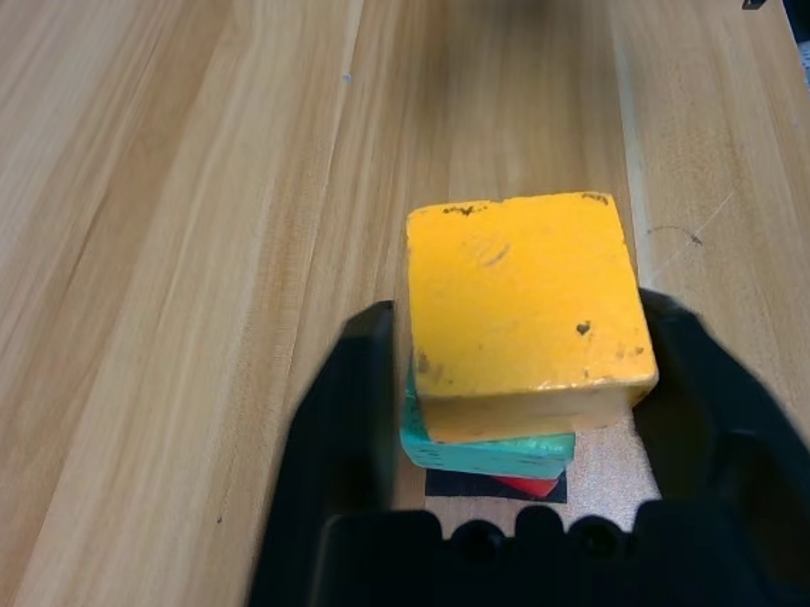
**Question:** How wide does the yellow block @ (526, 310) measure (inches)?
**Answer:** 1.6 inches

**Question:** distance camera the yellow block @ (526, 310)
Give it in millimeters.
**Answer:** 101 millimeters

